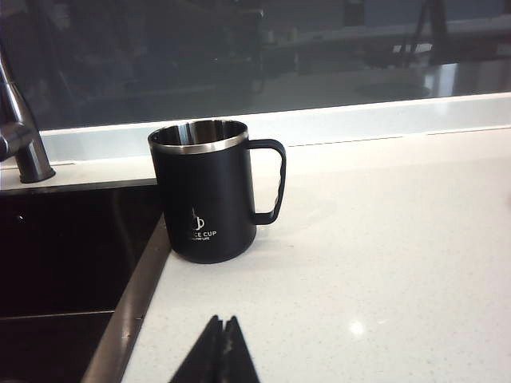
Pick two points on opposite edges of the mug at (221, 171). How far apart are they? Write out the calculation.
Physical size ≈ 12.6 cm
Endpoints: (211, 120), (239, 253)
Size in pixels = √((239 - 211)² + (253 - 120)²) = 136 px
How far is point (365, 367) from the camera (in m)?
0.214
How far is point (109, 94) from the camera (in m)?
0.587
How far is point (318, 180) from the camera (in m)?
0.467
